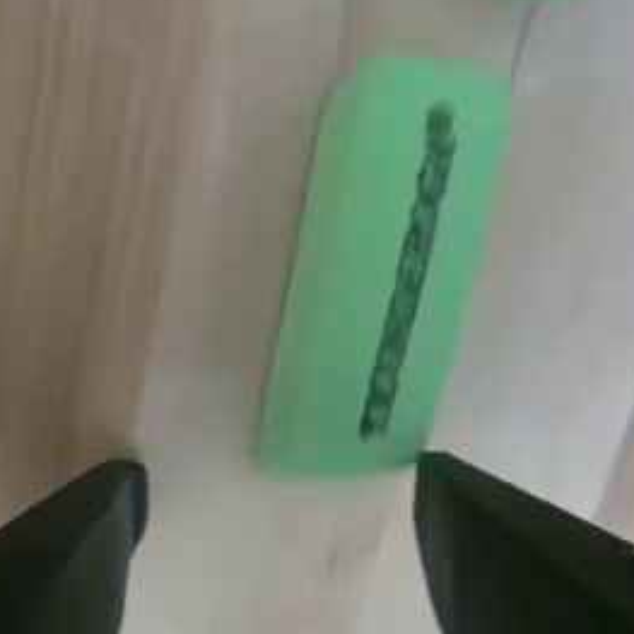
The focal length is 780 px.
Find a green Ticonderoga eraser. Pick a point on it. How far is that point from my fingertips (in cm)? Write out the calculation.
Where the fingertips would meet: at (280, 482), depth ~ 11.0 cm
Green Ticonderoga eraser: at (413, 124), depth ~ 9.4 cm
Ahead = object depth - fingertip depth = 9.4 - 11.0 = -1.6 cm
Right of the fingertips ~ 1.5 cm
Down from the fingertips ~ -4.6 cm
Distance = sqrt(ahead**2 + right**2 + down**2) = sqrt((-1.6)**2 + 1.5**2 + (-4.6)**2) = 5.1 cm
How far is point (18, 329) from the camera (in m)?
0.090
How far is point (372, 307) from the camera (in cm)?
10.0
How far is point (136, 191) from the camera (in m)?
0.089
